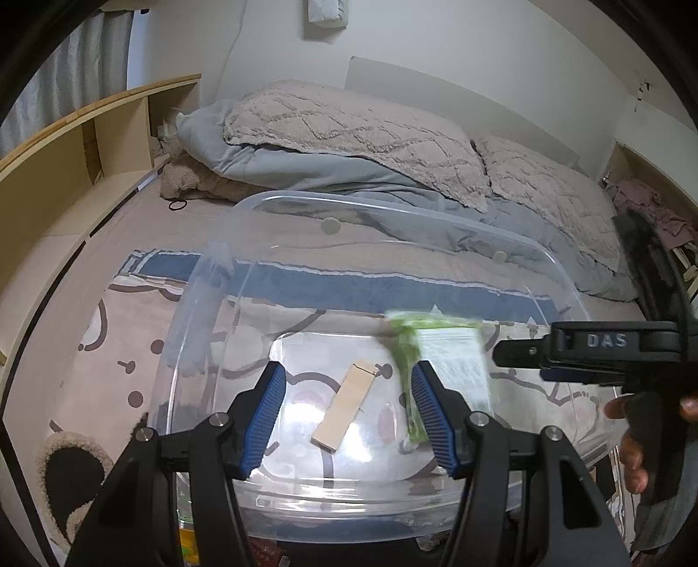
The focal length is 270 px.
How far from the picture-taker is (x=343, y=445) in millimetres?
285

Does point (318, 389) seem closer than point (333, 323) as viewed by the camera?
Yes

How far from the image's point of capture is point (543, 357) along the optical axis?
11.9 centimetres

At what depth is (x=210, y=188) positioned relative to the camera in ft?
1.780

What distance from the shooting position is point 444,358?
0.316 m

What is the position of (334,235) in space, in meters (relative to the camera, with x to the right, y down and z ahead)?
(-0.011, -0.063, 0.264)

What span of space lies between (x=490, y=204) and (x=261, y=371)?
64.8 centimetres

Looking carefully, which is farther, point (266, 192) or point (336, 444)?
point (336, 444)

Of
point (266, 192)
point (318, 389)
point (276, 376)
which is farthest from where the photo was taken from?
point (318, 389)

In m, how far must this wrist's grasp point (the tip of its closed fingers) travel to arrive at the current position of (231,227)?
0.144

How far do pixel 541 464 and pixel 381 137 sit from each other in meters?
0.645

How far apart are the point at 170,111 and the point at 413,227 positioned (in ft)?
3.610

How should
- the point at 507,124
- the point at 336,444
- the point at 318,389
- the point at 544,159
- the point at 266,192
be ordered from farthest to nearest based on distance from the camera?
1. the point at 507,124
2. the point at 544,159
3. the point at 318,389
4. the point at 336,444
5. the point at 266,192

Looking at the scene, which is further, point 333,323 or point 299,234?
point 333,323

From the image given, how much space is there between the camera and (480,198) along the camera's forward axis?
587mm

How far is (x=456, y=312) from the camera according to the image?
0.437 meters

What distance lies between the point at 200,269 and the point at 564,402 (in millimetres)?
579

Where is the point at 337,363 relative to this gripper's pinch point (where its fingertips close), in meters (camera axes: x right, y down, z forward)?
(-0.011, 0.052, 0.224)

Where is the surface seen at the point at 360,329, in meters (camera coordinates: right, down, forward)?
(0.021, 0.045, 0.389)

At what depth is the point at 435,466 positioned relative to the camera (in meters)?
0.276

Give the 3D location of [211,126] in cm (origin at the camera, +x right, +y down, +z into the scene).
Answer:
(-30.3, -38.7, 45.5)

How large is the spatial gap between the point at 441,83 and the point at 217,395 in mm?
1098

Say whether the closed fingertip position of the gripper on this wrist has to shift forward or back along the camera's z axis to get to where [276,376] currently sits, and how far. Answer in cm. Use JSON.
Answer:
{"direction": "back", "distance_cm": 2.4}

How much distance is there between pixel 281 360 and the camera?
0.345m

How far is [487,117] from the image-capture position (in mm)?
754

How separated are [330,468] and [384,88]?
1047mm

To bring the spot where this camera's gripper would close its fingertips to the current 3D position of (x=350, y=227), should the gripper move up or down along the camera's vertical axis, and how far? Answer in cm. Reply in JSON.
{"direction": "up", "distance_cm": 10.5}
